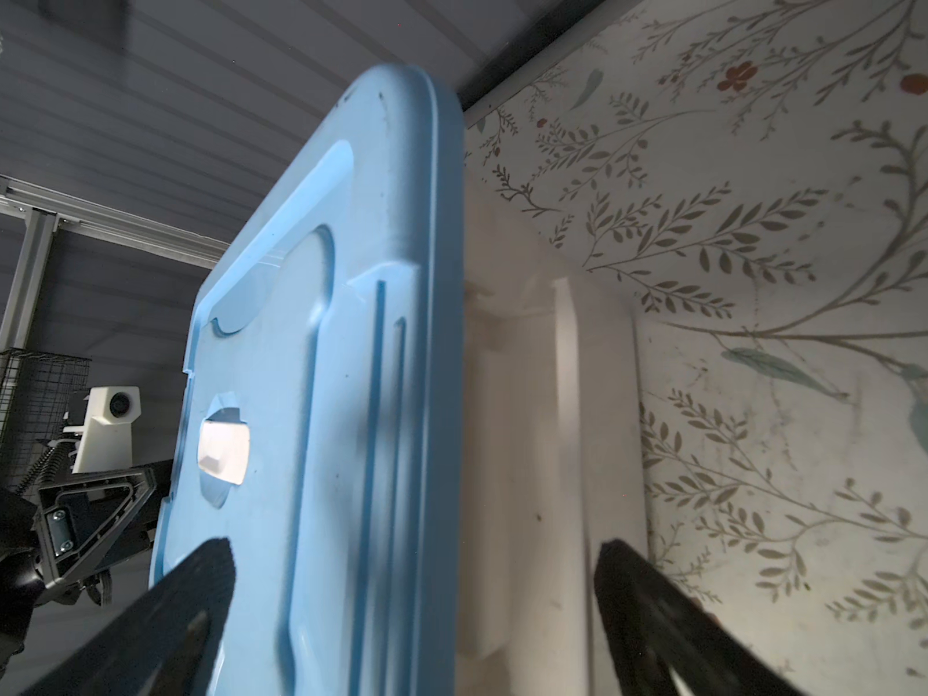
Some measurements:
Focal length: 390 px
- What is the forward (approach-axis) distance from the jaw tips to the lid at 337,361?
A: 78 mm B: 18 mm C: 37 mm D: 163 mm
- C
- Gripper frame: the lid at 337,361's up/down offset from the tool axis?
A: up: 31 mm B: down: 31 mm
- A
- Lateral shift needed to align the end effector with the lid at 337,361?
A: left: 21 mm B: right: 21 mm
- A
